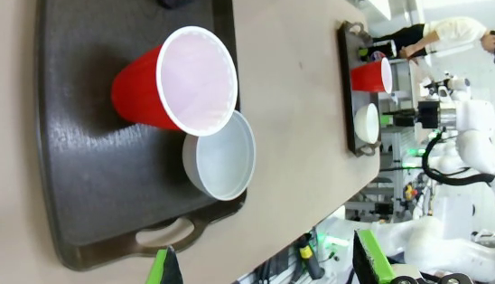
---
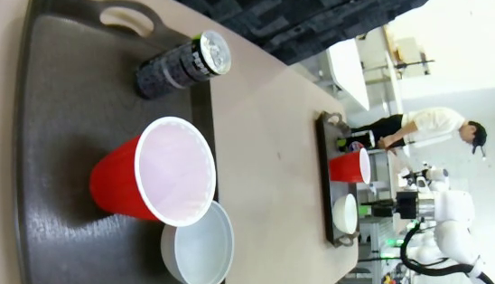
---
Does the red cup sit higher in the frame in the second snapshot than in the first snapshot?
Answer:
No
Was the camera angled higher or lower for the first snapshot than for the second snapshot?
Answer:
Lower
